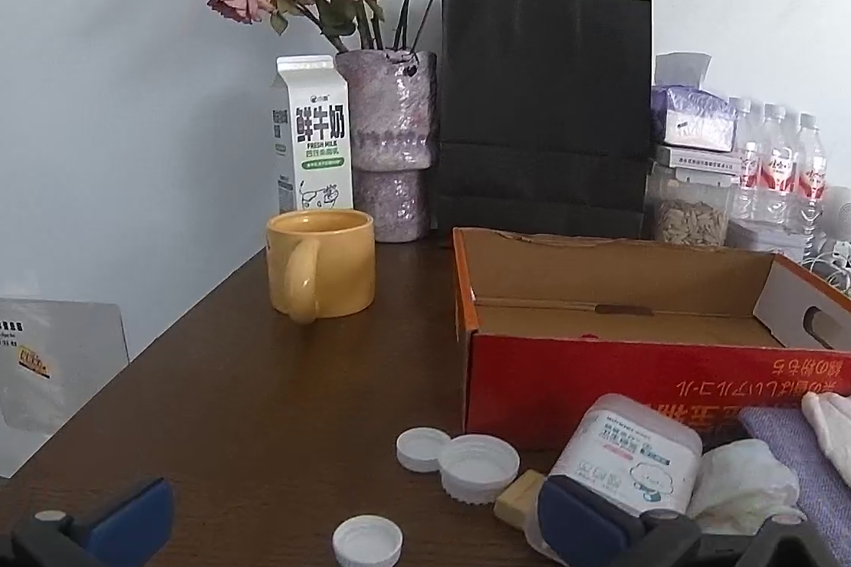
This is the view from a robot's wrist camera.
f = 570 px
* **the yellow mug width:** 3.6in
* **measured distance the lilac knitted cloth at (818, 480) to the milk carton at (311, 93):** 22.9in
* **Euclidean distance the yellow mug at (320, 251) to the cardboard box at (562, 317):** 8.5in
